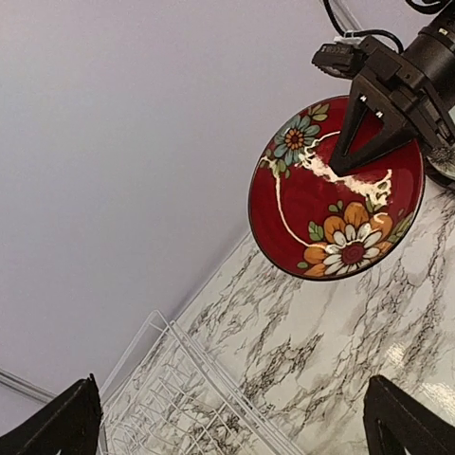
the plate at pixel (323,227) depth along approach from the fingertips = 16 centimeters
the plate at pixel (323,227) side relative to gripper (left/right) = right
